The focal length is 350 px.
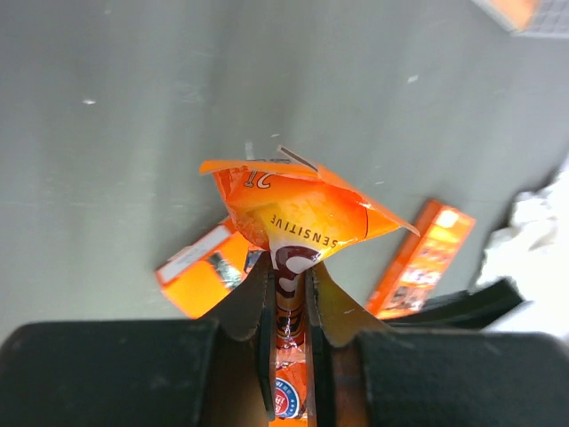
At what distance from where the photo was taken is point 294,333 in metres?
0.119

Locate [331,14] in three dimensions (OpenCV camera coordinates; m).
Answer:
(0.031, -0.148, 0.256)

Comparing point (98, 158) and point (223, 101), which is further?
point (223, 101)

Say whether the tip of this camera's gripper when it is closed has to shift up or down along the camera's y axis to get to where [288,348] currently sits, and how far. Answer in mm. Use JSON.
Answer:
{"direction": "down", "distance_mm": 28}

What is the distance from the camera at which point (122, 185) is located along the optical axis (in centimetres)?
22.8

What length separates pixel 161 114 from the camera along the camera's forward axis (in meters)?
0.222

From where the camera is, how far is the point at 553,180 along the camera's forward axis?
0.648 m

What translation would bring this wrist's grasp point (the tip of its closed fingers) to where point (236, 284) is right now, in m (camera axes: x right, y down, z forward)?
(-0.045, 0.040, 0.143)

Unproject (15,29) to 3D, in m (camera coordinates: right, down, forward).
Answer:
(-0.134, -0.090, 0.168)

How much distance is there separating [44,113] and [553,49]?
571 millimetres

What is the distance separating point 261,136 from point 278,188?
0.564 ft

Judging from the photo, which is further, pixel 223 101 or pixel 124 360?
pixel 223 101

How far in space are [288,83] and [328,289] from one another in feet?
0.668

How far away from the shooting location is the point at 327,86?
282mm

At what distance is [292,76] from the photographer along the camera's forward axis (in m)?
0.261

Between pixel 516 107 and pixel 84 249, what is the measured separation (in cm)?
53.0

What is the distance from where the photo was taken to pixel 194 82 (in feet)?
0.737

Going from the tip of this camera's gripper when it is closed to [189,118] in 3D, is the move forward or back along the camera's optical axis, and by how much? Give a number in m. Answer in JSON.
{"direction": "forward", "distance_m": 0.084}

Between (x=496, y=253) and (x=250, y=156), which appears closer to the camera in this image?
(x=250, y=156)

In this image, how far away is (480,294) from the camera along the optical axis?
0.212 meters

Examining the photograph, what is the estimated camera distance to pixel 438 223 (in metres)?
0.433

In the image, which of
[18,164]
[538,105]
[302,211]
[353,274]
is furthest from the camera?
[538,105]

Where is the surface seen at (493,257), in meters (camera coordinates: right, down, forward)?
(0.357, 0.076, 0.600)

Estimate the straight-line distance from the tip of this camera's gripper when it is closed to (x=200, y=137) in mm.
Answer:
134

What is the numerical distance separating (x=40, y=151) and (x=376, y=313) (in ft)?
1.327

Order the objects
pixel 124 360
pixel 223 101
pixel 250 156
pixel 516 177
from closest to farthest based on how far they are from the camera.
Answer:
pixel 124 360 → pixel 223 101 → pixel 250 156 → pixel 516 177

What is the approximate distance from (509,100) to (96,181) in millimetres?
487
